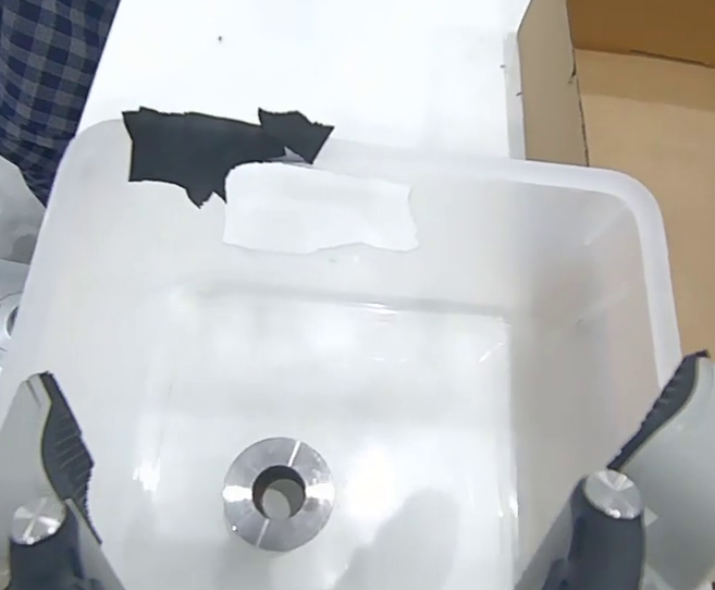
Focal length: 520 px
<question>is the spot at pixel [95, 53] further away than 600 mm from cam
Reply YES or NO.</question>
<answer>NO.</answer>
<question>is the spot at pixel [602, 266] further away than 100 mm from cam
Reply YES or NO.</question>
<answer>YES.</answer>
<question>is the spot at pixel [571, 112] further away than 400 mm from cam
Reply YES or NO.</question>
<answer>NO.</answer>
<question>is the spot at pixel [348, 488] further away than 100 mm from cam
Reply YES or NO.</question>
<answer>YES.</answer>
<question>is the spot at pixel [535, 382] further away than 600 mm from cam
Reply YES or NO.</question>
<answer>NO.</answer>
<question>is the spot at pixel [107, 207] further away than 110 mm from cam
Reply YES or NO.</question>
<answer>YES.</answer>
